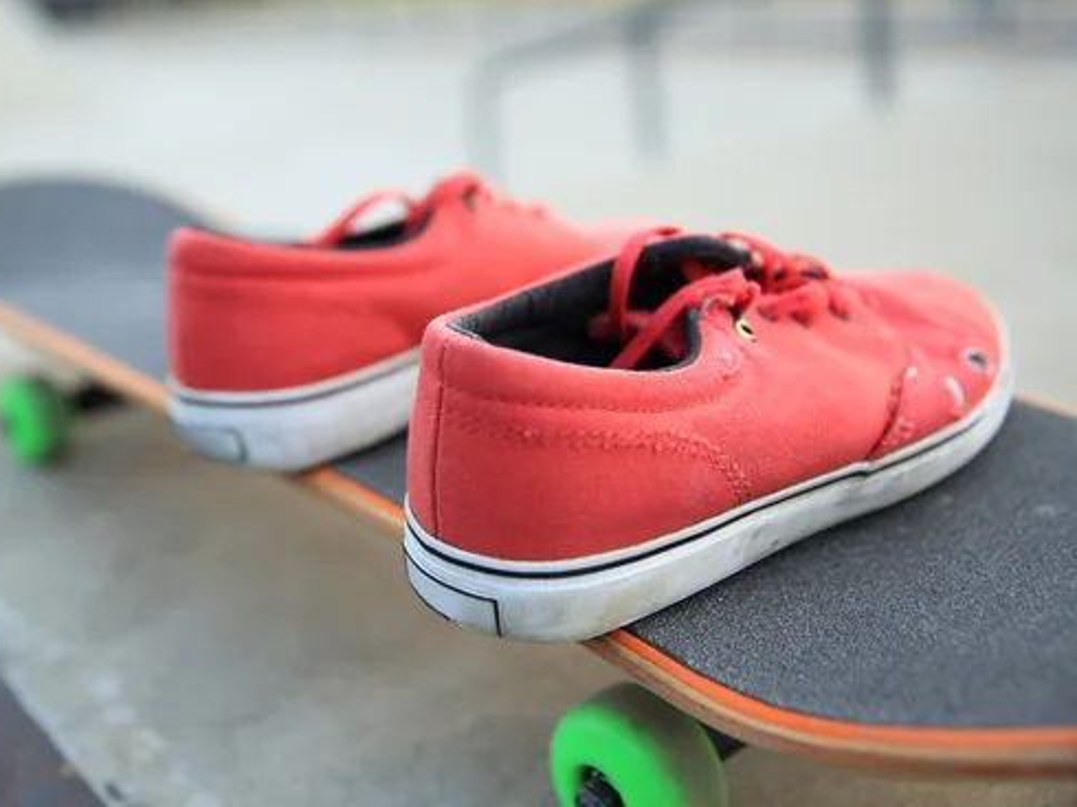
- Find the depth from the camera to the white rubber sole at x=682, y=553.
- 65.4 centimeters or so.
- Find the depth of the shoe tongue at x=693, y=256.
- 73.5 centimeters or so.
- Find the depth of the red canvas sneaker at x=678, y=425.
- 64.9 centimeters or so.
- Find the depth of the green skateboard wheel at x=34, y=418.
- 109.8 centimeters or so.
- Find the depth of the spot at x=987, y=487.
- 73.1 centimeters or so.
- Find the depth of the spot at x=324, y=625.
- 88.4 centimeters or so.
